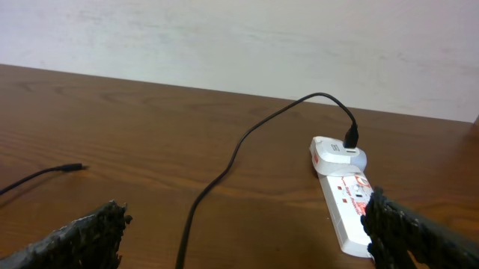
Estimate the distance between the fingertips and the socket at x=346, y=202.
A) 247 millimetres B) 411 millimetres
A
